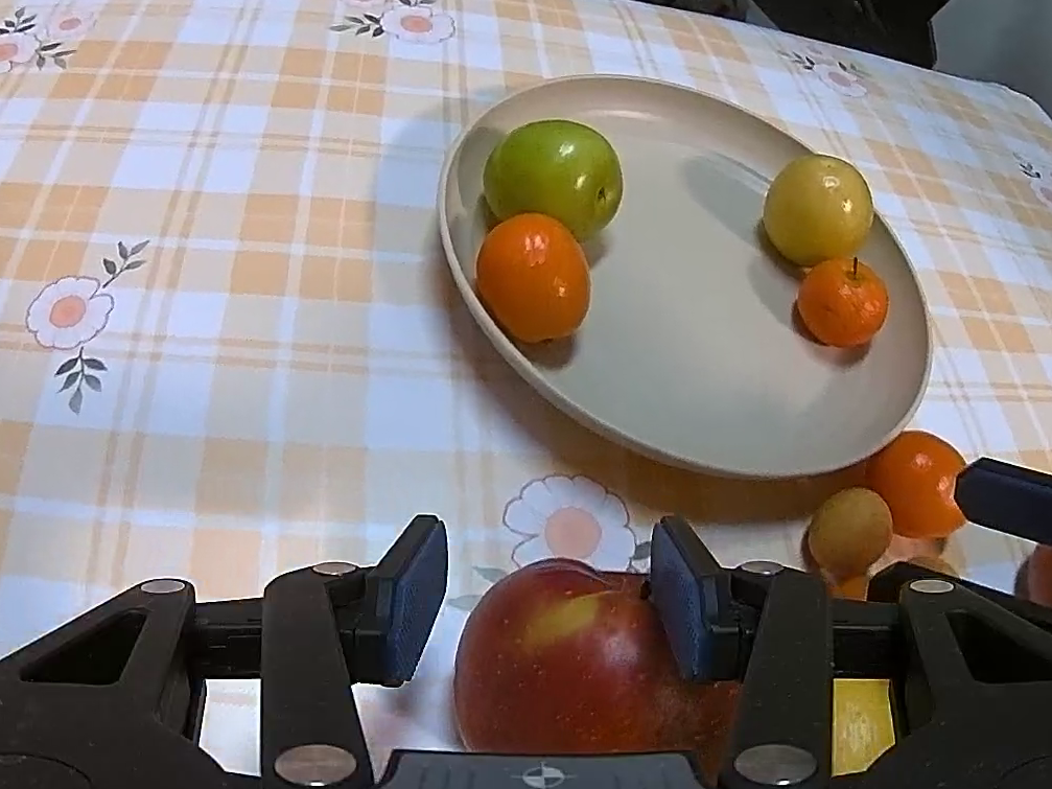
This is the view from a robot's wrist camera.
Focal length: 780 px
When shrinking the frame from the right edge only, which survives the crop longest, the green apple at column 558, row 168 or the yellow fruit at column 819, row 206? the green apple
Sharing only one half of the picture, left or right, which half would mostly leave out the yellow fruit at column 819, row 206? left
